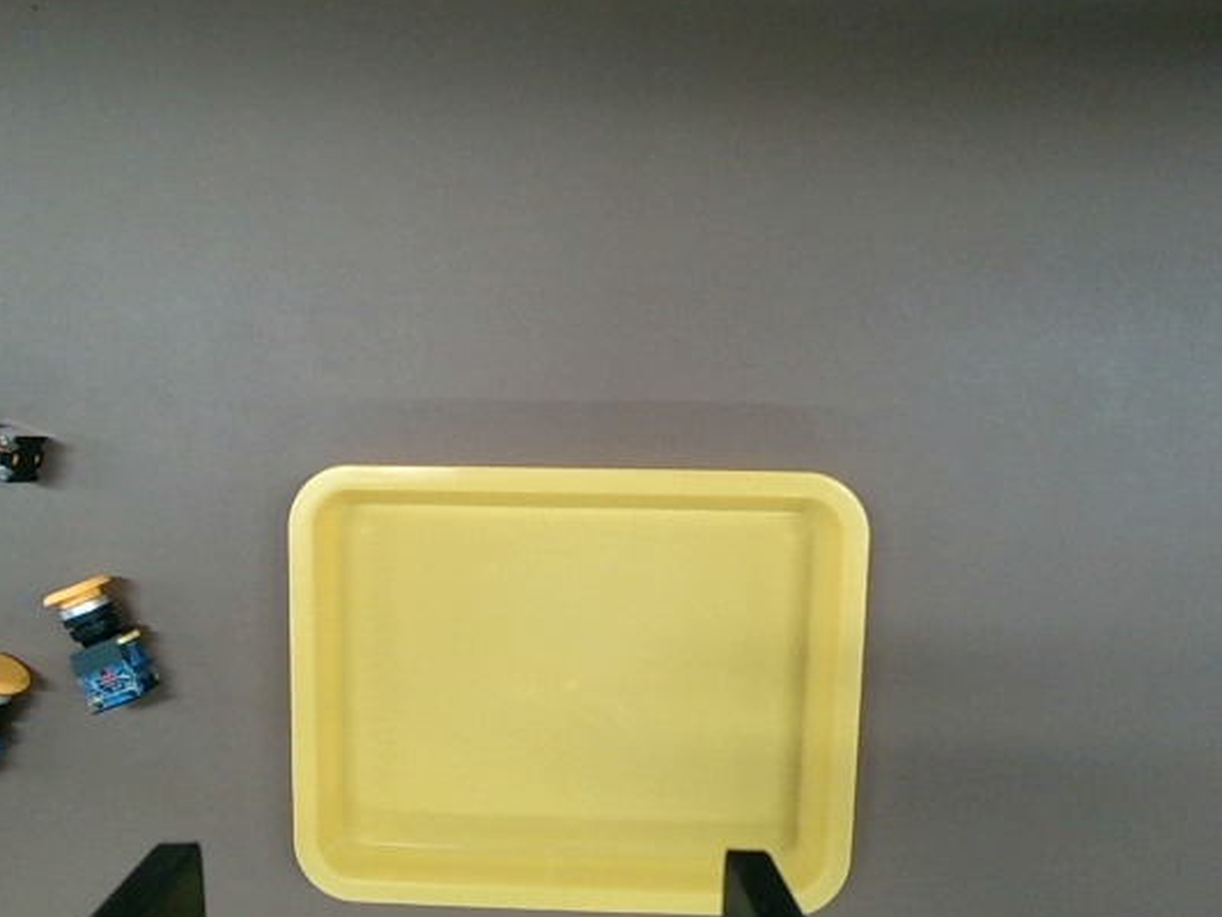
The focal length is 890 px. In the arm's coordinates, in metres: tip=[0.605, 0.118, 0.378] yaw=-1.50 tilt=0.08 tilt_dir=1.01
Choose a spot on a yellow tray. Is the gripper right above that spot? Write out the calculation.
Yellow tray: pixel (579, 681)
Spot straight below the gripper: (549, 603)
Gap right in the picture ≈ 0.018 m
Gap up in the picture ≈ -0.048 m
Picture right, in the arm's axes = (cos(yaw), sin(yaw)) = (cos(-1.50), sin(-1.50)) = (0.071, -0.997)
Picture up, in the arm's axes = (-sin(yaw), cos(yaw)) = (0.997, 0.071)
Move = gap right × picture right + gap up × picture up = 0.018 × (0.071, -0.997) + (-0.048) × (0.997, 0.071) = (-0.047, -0.021) m
New position = tip + move = (0.605, 0.118) + (-0.047, -0.021) = (0.558, 0.097) m
Length of the move = √((-0.047)² + (-0.021)²) = 0.051 m
Lined up (within 0.02 m)? 0.051 ≥ 0.02, so no
